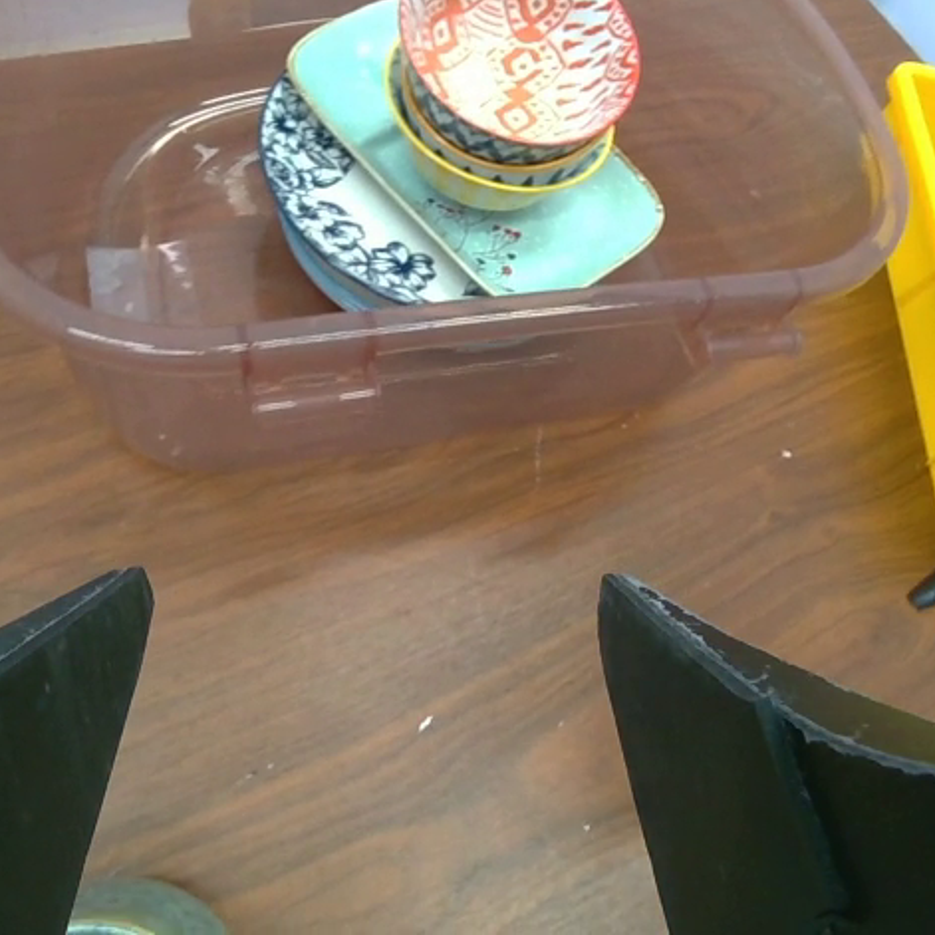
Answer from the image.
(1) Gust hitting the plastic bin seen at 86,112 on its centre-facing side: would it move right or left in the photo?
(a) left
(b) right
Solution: (a)
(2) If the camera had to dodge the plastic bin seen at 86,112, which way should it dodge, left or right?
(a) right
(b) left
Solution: (a)
